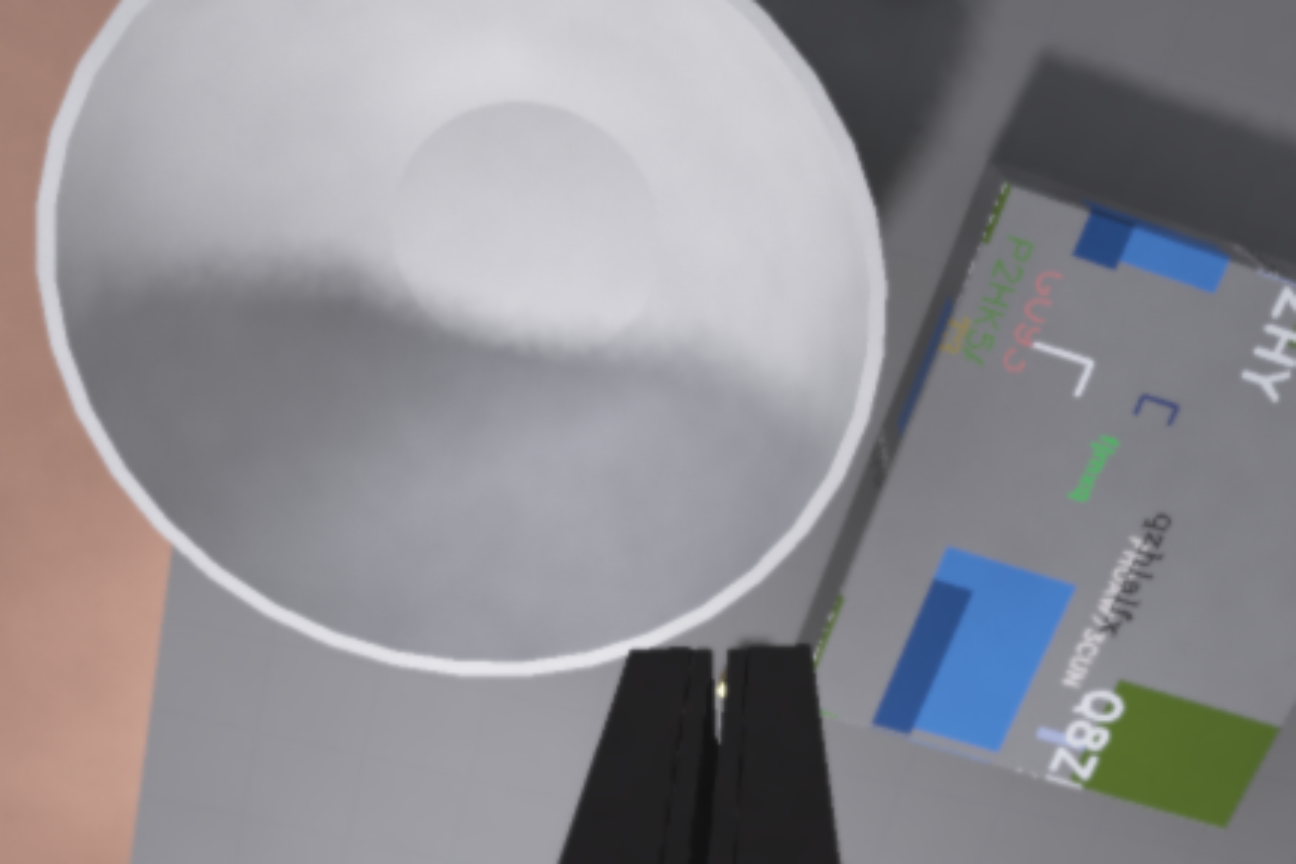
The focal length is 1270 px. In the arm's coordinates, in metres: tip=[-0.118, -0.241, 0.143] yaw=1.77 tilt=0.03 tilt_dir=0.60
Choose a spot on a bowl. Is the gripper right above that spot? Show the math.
Bowl: pixel (460, 269)
Where the gripper would land: (751, 328)
Error right in the picture ≈ -0.066 m
Error up in the picture ≈ 0.012 m
Picture right, in the arm's axes = (cos(yaw), sin(yaw)) = (cos(1.77), sin(1.77)) = (-0.198, 0.980)
Picture up, in the arm's axes = (-sin(yaw), cos(yaw)) = (-0.980, -0.198)
Move = error right × picture right + error up × picture up = -0.066 × (-0.198, 0.980) + 0.012 × (-0.980, -0.198) = (0.001, -0.067) m
Target = tip + move = (-0.118, -0.241) + (0.001, -0.067) = (-0.117, -0.308) m
Length of the move = √(0.001² + (-0.067)²) = 0.067 m
Lined up (within 0.02 m)? 0.067 ≥ 0.02, so no
